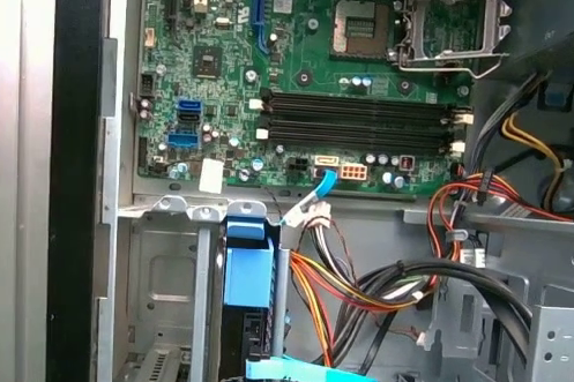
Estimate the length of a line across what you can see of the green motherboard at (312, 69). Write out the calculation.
Physical span ≈ 24.0 cm
Edges: (141, 64), (467, 75)
Span in the image = √((467 - 141)² + (75 - 64)²) = 326 px
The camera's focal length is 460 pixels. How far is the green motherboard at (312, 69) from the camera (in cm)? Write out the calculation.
Depth = focal length · physical span / span in the image = 460 · 24.0 / 326 = 33.9 cm
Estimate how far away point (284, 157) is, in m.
0.339
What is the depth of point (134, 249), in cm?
36.0
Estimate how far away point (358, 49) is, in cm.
33.3
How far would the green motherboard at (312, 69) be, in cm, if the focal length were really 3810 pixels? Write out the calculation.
Depth = focal length · physical span / span in the image = 3810 · 24.0 / 326 = 280.5 cm
